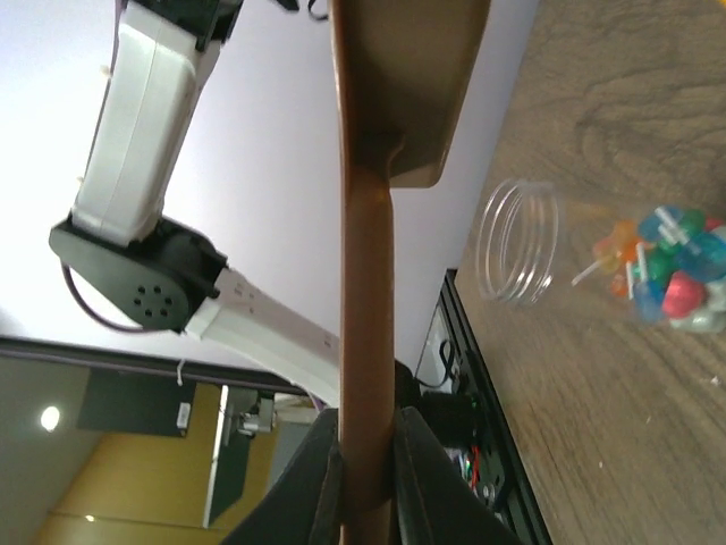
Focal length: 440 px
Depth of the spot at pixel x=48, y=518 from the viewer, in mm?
I'd estimate 3244 millimetres.

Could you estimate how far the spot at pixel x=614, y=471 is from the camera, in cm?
The camera is 28.6 centimetres from the spot at pixel x=614, y=471.

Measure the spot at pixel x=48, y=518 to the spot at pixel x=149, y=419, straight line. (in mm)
Just about 3264 millimetres.

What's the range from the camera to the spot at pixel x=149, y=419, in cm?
It's about 99.0 centimetres away.

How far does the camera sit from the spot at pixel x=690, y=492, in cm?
22.9 centimetres.

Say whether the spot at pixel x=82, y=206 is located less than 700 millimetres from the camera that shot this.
Yes.

